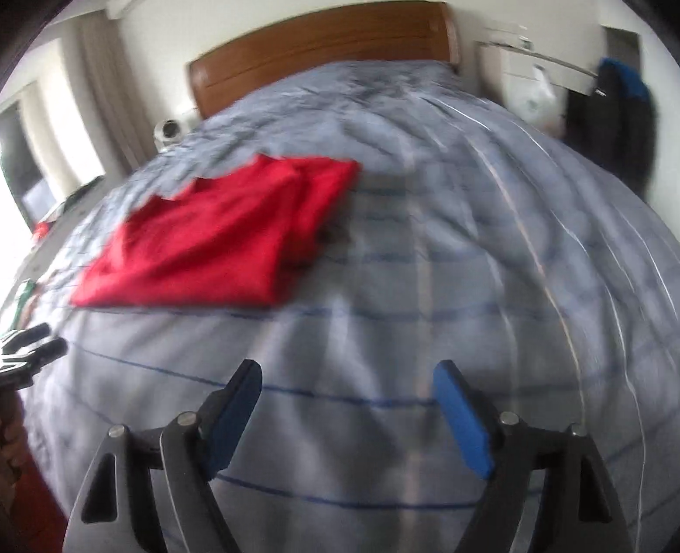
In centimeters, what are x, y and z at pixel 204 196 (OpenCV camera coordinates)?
(-19.4, -11.6, 33.8)

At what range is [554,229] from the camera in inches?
6.81

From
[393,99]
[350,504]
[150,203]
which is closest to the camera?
[350,504]

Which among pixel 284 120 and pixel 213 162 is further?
pixel 284 120

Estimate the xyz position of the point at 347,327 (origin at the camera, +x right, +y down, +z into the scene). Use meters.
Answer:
(0.004, 0.029, 0.149)

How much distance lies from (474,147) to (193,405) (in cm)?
39.4

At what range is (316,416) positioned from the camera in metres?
0.113

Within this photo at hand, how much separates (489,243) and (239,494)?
0.226 metres

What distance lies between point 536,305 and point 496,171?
0.178 m

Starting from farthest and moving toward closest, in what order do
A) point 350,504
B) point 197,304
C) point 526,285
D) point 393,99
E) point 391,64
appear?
point 391,64 → point 393,99 → point 197,304 → point 526,285 → point 350,504

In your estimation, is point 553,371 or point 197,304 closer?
point 553,371

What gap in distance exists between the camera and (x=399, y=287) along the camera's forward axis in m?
0.166

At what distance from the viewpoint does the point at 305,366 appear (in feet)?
0.441

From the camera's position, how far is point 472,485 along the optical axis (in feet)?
0.246

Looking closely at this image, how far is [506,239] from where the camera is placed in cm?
18.3

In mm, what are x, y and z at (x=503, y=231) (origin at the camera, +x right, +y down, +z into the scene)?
(134, -39, 189)

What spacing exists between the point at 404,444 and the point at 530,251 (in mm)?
168

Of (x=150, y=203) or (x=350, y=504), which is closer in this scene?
(x=350, y=504)

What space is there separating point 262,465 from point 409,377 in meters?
0.083

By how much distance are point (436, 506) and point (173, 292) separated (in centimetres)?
22.9

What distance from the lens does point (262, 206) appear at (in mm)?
220

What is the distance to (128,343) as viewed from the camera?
17.1 centimetres

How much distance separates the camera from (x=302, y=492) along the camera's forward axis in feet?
0.285
